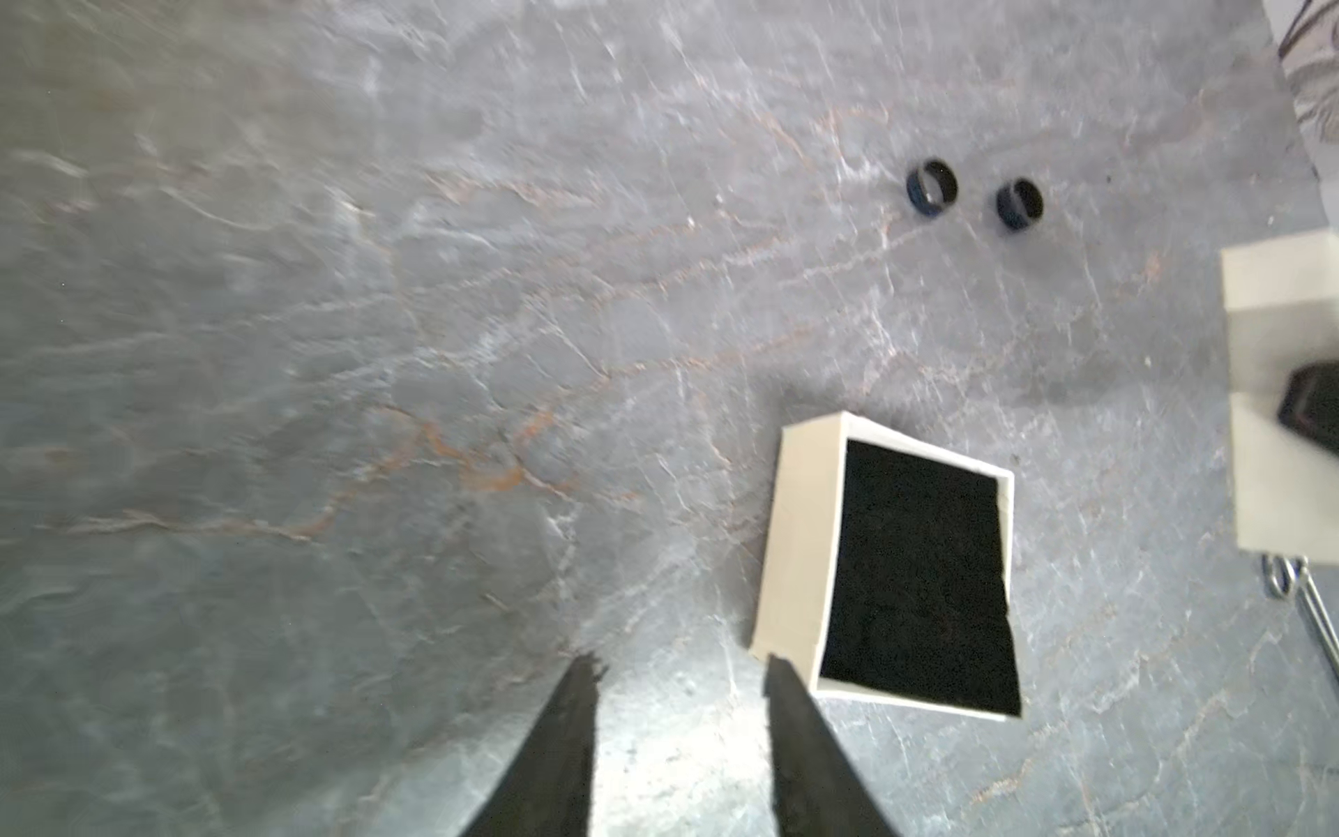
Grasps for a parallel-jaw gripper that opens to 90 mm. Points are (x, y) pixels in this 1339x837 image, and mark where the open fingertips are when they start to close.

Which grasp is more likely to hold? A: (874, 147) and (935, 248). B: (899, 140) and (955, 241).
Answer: B

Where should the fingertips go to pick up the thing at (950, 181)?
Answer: [[902, 144], [955, 235]]

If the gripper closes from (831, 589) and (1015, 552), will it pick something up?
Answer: No

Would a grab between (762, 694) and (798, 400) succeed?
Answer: Yes

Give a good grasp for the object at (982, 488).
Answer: [[886, 712], [903, 429]]

